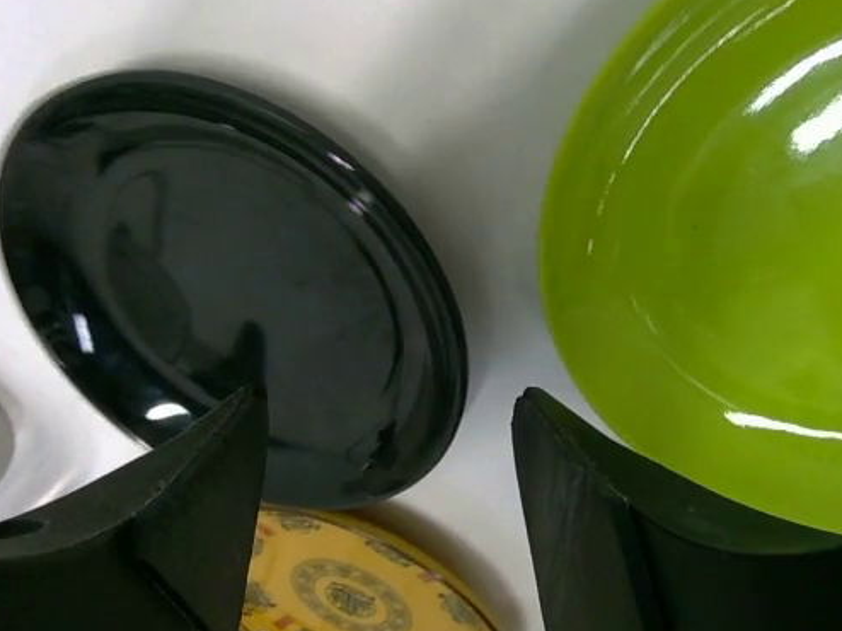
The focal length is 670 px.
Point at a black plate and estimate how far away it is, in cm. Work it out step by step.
Location: (203, 249)
Edge pixels: (3, 170), (462, 399)
Size in pixels = √((462 - 3)² + (399 - 170)²) = 513 px
Real size ≈ 14.1 cm
Distance from the camera = focal length · real size / size in pixels = 670 · 14.1 / 513 = 18.4 cm
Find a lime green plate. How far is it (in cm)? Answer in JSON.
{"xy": [740, 217], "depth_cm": 13.8}
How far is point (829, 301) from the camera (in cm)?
14.2
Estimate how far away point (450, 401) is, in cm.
18.3
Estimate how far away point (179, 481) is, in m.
0.091
